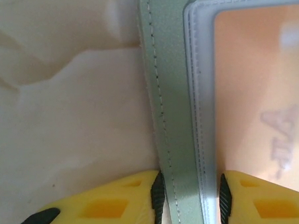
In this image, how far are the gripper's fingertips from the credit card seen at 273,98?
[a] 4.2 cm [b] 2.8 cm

[a]

